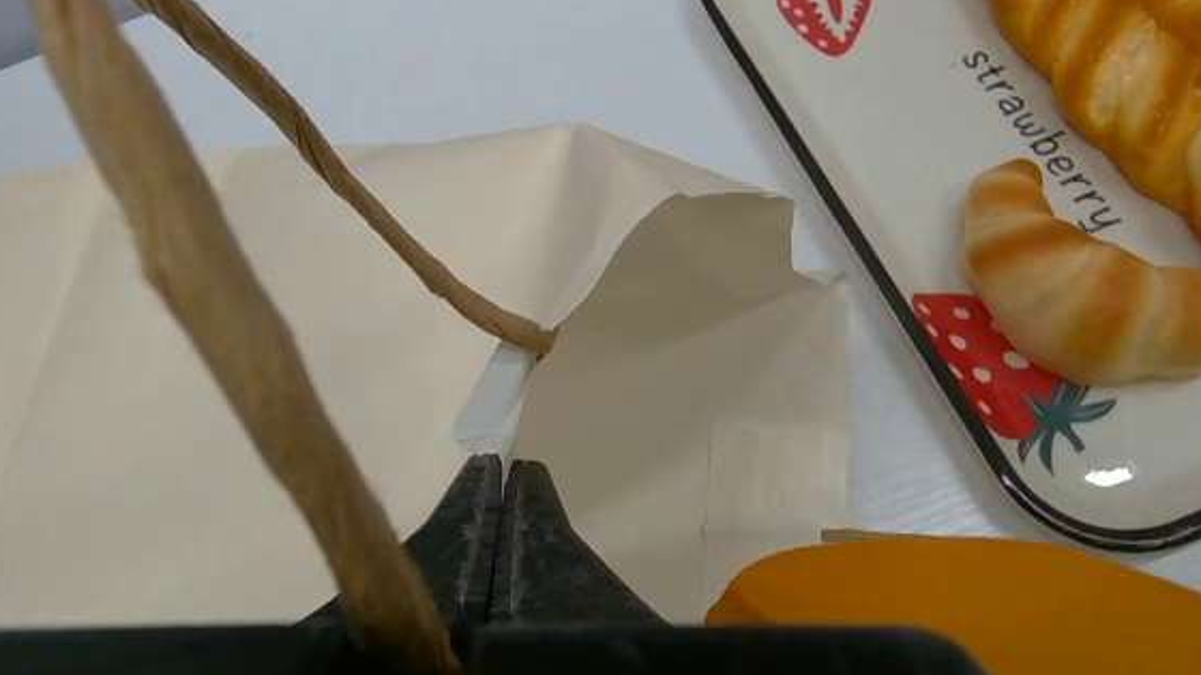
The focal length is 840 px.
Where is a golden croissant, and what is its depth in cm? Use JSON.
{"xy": [1096, 316], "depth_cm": 30.5}
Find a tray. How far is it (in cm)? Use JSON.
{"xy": [876, 76], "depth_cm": 40.6}
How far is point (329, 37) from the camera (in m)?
0.482
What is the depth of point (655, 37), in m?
0.439
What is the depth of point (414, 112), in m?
0.448
